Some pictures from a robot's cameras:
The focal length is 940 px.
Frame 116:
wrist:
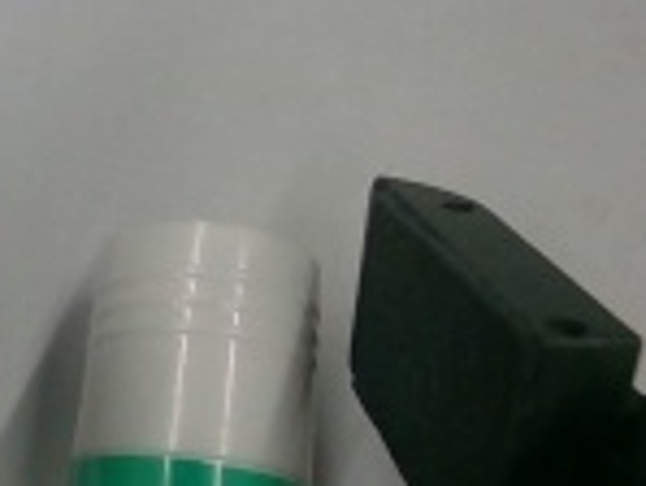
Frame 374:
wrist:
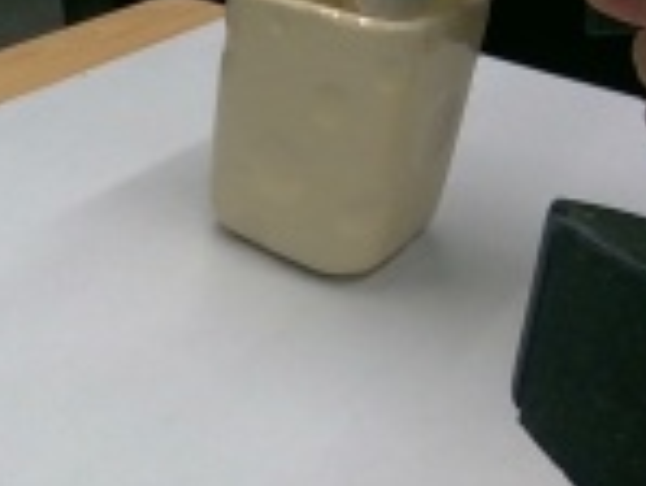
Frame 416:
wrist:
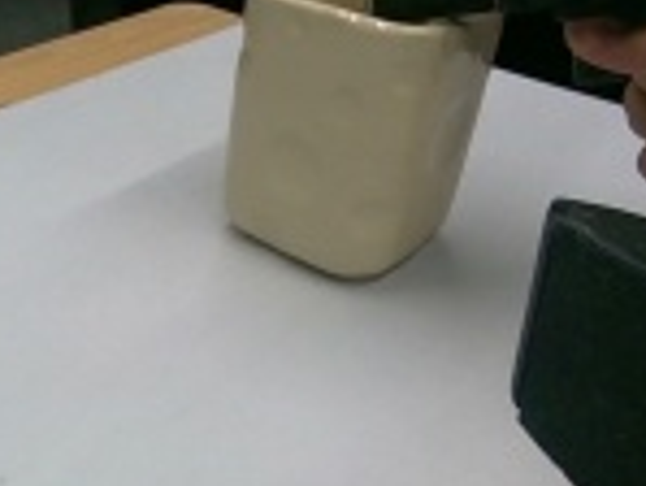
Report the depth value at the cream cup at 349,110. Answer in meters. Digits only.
0.356

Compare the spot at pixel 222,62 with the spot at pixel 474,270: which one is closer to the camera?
spot at pixel 474,270

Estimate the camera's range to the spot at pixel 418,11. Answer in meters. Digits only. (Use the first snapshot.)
0.146

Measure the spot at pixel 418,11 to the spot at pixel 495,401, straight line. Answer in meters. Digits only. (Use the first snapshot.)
0.080

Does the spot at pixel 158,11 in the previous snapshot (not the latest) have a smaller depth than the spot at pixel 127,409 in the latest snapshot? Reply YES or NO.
NO

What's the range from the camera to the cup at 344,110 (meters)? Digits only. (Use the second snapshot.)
0.350

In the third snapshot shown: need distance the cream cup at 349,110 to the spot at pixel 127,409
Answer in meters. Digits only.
0.135

